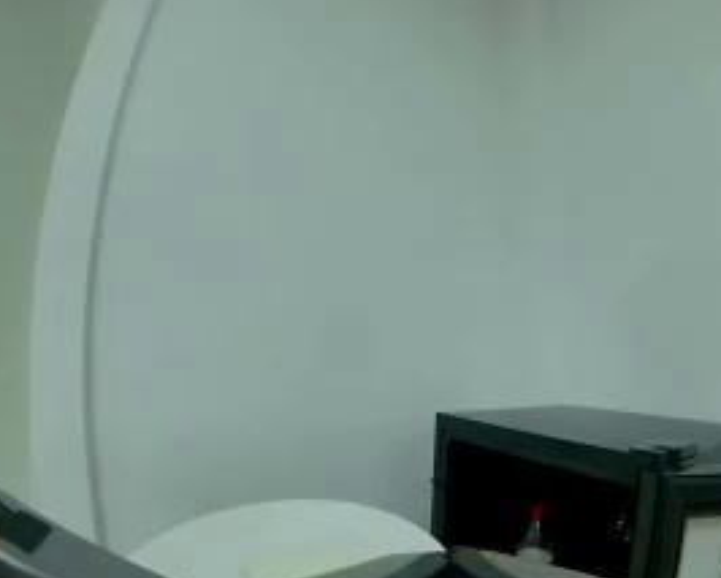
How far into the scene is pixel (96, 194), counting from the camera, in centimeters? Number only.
70

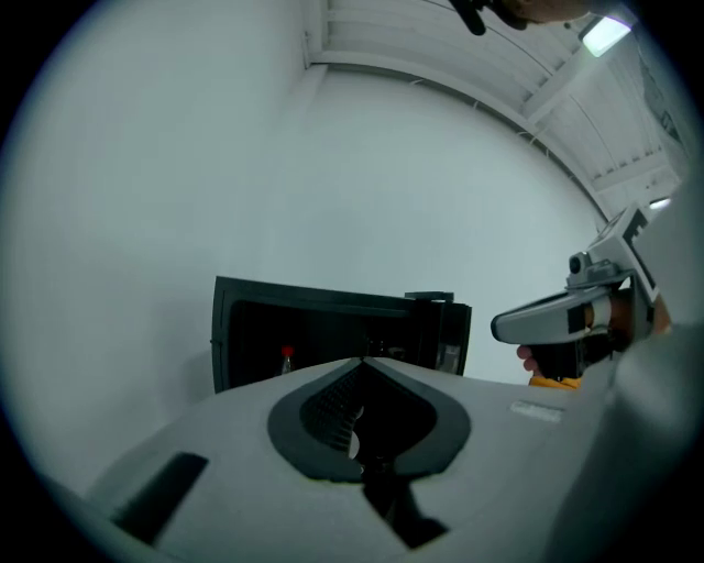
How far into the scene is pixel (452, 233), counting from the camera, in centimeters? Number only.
74

